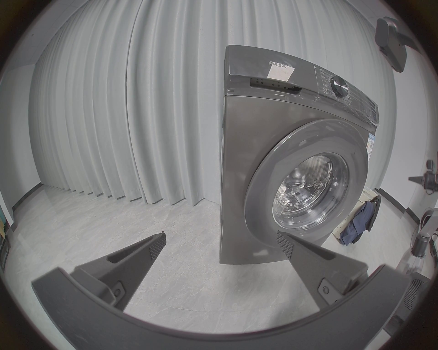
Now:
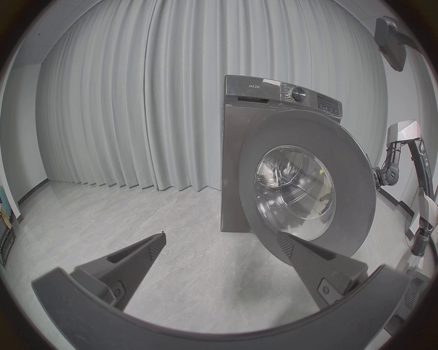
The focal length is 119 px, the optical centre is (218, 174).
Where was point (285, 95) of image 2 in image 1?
[323, 85]
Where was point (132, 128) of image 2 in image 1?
[114, 132]
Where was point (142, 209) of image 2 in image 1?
[127, 227]
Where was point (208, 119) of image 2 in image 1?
[203, 119]
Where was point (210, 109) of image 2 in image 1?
[207, 106]
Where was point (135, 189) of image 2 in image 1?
[122, 200]
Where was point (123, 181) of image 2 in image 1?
[109, 192]
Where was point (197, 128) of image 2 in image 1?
[190, 131]
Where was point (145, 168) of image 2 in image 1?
[131, 177]
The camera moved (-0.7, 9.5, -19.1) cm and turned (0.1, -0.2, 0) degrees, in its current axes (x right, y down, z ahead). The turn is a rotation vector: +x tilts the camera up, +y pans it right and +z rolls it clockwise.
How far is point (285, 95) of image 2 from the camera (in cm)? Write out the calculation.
Match in image 1: (323, 85)
Lens distortion: too large to triangulate
Depth by eye: about 37.2 cm
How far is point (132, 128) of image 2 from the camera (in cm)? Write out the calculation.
Match in image 1: (114, 132)
Lens distortion: too large to triangulate
Depth by eye: about 88.2 cm
